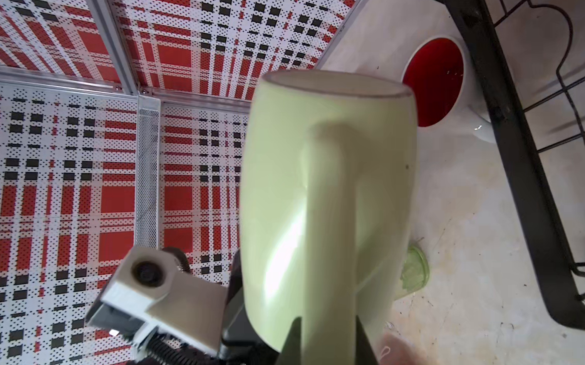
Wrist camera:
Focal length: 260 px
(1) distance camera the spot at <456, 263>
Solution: 29.5 cm
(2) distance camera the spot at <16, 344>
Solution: 63.3 cm
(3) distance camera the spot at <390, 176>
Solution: 8.8 cm
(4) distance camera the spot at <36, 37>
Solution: 62.4 cm
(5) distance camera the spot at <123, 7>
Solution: 56.2 cm
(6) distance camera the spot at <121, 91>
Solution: 79.3 cm
